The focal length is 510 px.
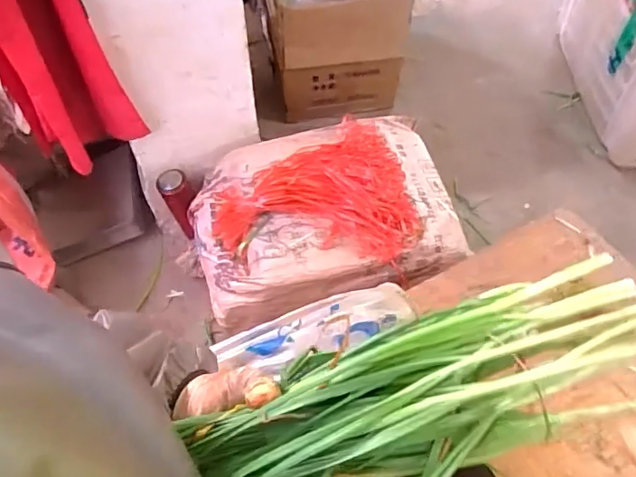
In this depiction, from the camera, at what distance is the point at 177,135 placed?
1.025m

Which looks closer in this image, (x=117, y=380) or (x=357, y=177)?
(x=117, y=380)

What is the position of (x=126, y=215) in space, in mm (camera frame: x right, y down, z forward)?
(-426, -50, 1125)

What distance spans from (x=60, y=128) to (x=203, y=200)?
286 mm

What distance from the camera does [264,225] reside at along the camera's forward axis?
3.142 ft

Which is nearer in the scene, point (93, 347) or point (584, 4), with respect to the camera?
point (93, 347)

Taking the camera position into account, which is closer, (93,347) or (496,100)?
(93,347)

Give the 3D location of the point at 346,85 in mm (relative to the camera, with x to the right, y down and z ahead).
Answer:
(72, -399, 1364)

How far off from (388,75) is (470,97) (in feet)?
0.949

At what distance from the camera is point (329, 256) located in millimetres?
912

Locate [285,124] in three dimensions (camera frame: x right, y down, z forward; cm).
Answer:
(-9.3, -31.0, 141.1)

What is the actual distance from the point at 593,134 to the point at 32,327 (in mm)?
1479

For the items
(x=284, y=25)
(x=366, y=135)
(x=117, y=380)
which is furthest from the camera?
(x=284, y=25)

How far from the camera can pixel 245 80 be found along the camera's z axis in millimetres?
1002

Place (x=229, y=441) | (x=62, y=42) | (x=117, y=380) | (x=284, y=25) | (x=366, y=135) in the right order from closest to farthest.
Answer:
(x=117, y=380)
(x=229, y=441)
(x=62, y=42)
(x=366, y=135)
(x=284, y=25)

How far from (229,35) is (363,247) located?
443 millimetres

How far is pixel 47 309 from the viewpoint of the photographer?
0.914 ft

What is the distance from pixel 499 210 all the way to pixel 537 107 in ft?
1.424

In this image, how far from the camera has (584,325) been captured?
28.2 cm

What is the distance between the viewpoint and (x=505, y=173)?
4.767 ft

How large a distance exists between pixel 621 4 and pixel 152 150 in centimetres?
115.6

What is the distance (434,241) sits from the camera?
922 mm

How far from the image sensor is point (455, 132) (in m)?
1.487
